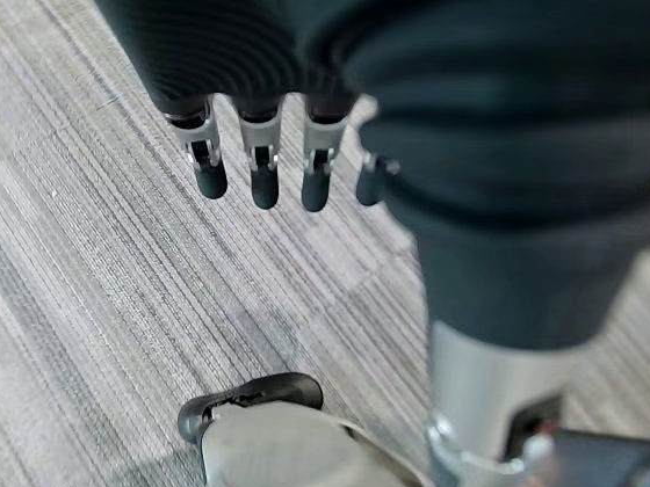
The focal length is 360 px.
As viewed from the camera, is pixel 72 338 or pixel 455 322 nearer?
pixel 455 322

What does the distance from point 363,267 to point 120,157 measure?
0.364 m

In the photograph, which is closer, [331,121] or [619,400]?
[331,121]

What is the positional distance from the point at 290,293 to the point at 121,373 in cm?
22.7

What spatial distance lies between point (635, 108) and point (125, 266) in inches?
20.23

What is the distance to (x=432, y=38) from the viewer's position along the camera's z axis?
1.87 inches

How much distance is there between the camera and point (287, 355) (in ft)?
1.512

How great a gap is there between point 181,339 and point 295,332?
0.471ft

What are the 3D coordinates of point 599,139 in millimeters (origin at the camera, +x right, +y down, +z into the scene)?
(29, -11, 40)

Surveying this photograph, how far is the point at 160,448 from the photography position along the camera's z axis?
1.367 ft

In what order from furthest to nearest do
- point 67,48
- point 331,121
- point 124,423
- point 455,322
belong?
1. point 67,48
2. point 124,423
3. point 331,121
4. point 455,322

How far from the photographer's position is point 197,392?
0.438 metres

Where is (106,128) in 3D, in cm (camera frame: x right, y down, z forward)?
(-30.0, -15.7, 50.2)

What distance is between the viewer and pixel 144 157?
50.1cm

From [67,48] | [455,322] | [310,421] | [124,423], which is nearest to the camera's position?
[455,322]

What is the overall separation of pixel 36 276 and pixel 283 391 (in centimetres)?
33.8

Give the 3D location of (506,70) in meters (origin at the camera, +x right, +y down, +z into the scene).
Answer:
(0.021, -0.020, 0.044)

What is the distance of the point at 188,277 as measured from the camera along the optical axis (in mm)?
470

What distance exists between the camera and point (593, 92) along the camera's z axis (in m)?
0.041

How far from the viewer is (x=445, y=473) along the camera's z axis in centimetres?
7.9

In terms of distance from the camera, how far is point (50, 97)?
1.639 feet

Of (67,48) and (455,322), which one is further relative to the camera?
(67,48)
